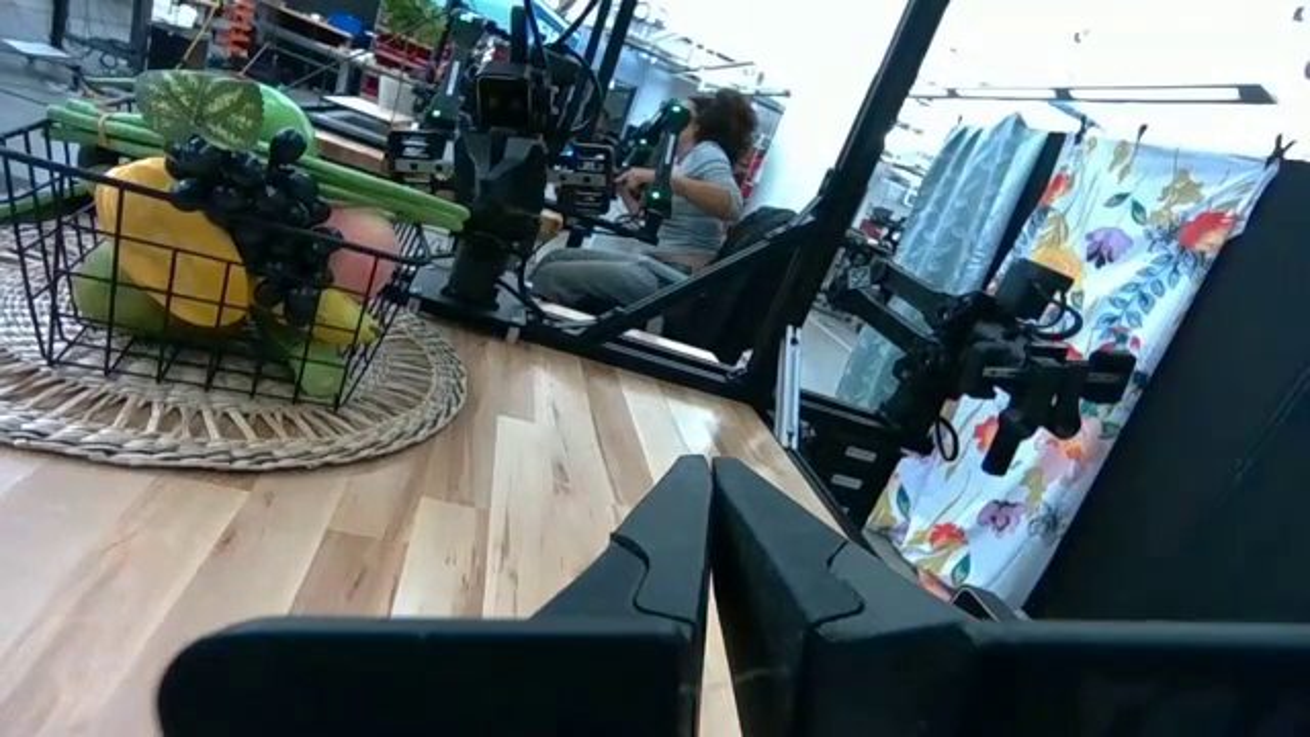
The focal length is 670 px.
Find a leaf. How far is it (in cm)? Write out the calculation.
Position in the image: (197, 103)
Edge pixels: (137, 99), (263, 117)
Apparent size = sqrt((263 - 137)^2 + (117 - 99)^2) = 127 px
Real size ≈ 6.1 cm
Depth = focal length * real size / apparent size = 670 * 6.1 / 127 = 32.2 cm
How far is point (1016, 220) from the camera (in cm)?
275.6
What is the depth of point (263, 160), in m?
0.361
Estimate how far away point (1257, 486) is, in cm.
199.3
